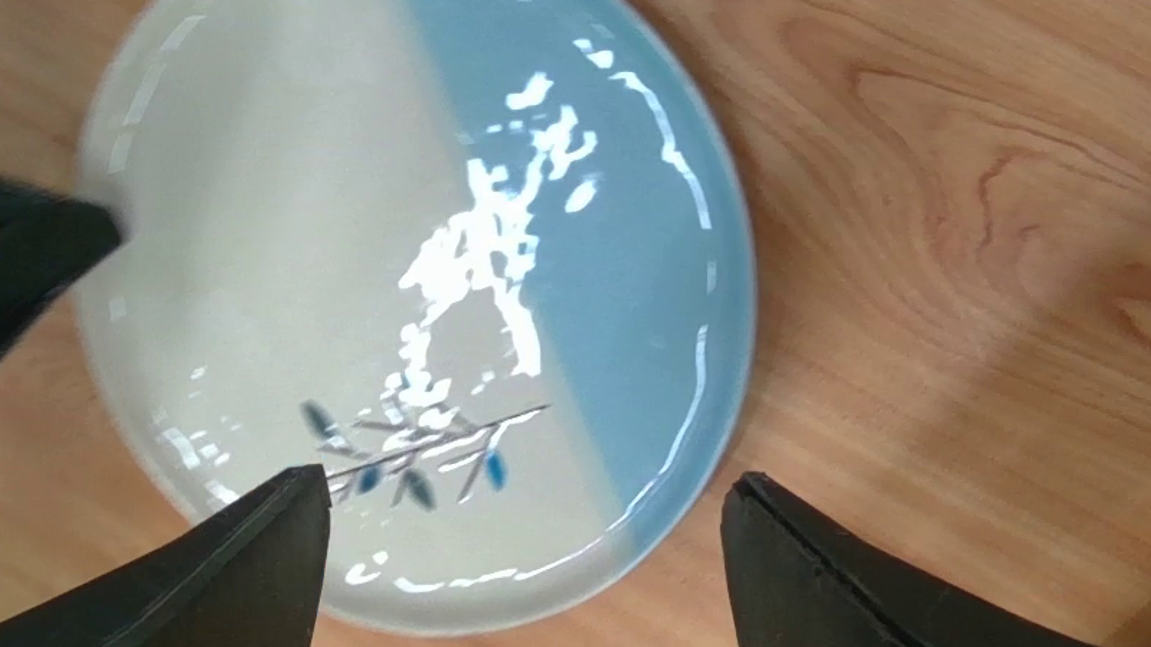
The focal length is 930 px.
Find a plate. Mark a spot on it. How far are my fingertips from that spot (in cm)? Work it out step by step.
Where the fingertips would meet: at (518, 490), depth ≈ 14.9 cm
Plate: at (422, 294), depth ≈ 26.8 cm
Ahead = object depth − fingertip depth = 26.8 − 14.9 = 11.9 cm
Right of the fingertips ≈ -2.8 cm
Down from the fingertips ≈ -4.3 cm
Straight-line distance = √(ahead² + right² + down²) = √(11.9² + (-2.8)² + (-4.3)²) = 13.0 cm
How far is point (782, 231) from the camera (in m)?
0.242
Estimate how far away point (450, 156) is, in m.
0.254
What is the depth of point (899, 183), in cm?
23.1
